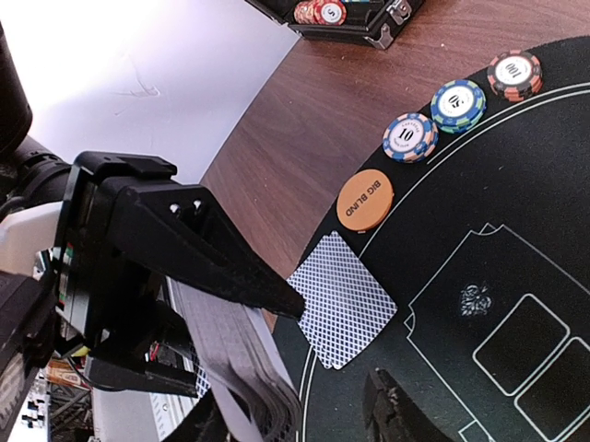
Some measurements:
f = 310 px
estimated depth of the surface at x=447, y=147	194 millimetres
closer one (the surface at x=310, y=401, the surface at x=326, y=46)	the surface at x=310, y=401
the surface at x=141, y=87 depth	429 millimetres
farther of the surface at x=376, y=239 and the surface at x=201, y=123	the surface at x=201, y=123
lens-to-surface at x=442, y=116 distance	193 millimetres
